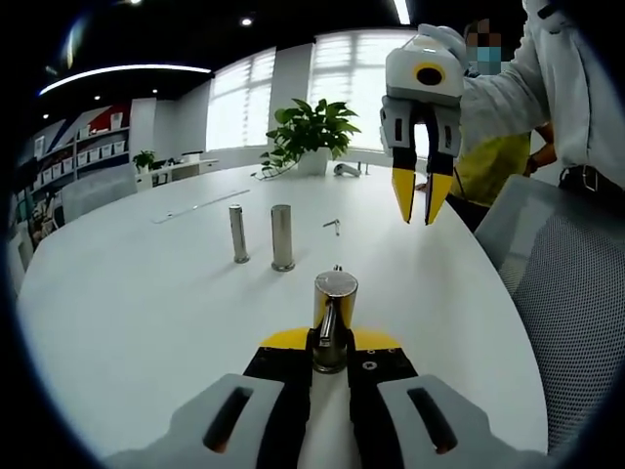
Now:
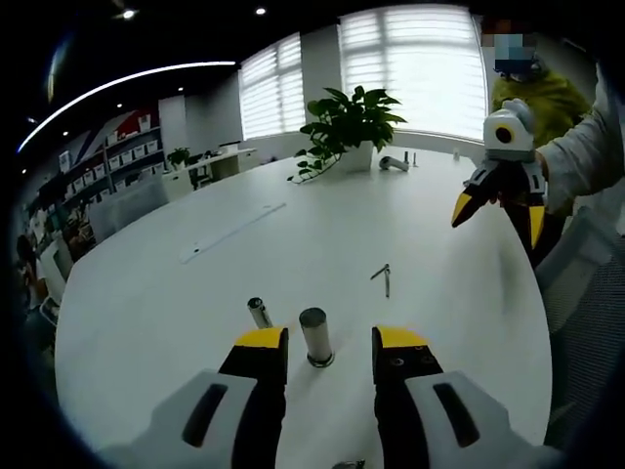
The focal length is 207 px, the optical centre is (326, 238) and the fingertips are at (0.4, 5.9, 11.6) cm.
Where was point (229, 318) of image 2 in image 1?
[196, 260]
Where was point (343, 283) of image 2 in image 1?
[300, 229]
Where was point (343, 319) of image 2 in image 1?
[301, 246]
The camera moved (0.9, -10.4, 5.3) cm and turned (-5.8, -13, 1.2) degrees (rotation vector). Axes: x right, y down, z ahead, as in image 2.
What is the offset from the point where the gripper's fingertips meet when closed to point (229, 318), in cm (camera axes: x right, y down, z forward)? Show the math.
Match in image 1: (196, 260)
Lens distortion: too large to triangulate
Depth ≈ 21.4 cm
Right of the camera ≈ -11.7 cm
Down from the camera ≈ 9.5 cm
Offset = (right, down, depth) - fingertips = (-11.7, 9.5, 21.4) - (0.4, 5.9, 11.6) = (-12.1, 3.6, 9.8) cm
If I closed now, would that point be between the fingertips? no
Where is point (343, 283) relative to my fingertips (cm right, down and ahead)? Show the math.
Match in image 1: (300, 229)
Lens distortion: small
Corrected for the turn = (300, 229) rotated by (5.8, 13, -1.2) degrees = (347, 208)
Disparity in y = 208 - 283 = -75 px
Pixels from centre = 208 - 238 = -30 px
Depth = (focal length × move down - pixels from centre × move ahead) / disparity = (207 × (-10.4) - (-30) × 5.3) / (-75) = (-2152.8 - (-159)) / (-75) = -1993.8 / (-75) = 26.6 cm
Right of the camera = (x - centre x) × depth / focal length = (343 - 326) × 26.6 / 207 = 2.2 cm
Down from the camera = (y - centre y) × depth / focal length = (283 - 238) × 26.6 / 207 = 5.8 cm
Offset = (right, down, depth) - fingertips = (2.2, 5.8, 26.6) - (0.4, 5.9, 11.6) = (1.8, -0.1, 15.0) cm
If I closed now, would that point be between the fingertips? no
